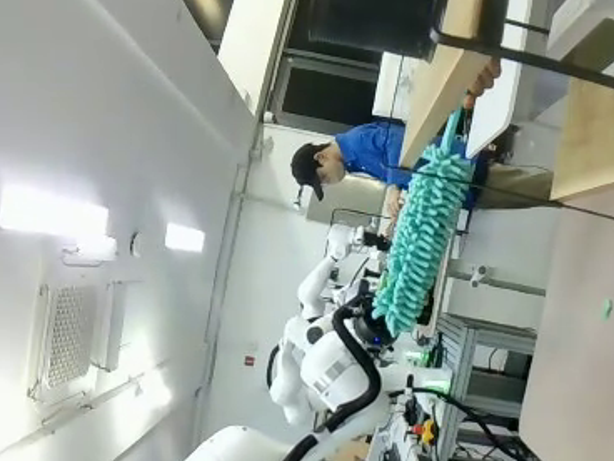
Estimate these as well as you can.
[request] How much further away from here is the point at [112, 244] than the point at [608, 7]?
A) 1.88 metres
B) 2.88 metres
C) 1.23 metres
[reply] B) 2.88 metres
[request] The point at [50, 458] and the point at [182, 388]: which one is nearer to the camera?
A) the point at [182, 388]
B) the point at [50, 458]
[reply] B) the point at [50, 458]
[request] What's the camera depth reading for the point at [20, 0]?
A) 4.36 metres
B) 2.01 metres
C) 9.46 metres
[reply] B) 2.01 metres
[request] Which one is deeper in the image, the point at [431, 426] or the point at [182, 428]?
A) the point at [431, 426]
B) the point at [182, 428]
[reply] B) the point at [182, 428]
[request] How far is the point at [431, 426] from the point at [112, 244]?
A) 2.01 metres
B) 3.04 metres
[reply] A) 2.01 metres
